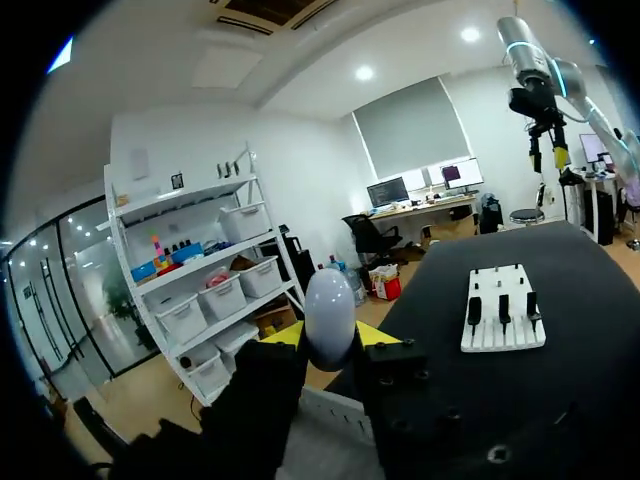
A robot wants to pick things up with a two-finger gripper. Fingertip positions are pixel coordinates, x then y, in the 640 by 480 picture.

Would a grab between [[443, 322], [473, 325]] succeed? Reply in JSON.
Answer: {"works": false, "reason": "finger_hits_object"}

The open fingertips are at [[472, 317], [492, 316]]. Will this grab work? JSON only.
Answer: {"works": false, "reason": "finger_hits_object"}

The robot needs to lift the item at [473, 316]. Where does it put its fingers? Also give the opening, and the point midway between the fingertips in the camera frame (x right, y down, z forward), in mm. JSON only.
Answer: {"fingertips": [[463, 321], [486, 319]], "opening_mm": 48, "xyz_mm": [266, 141, 300]}

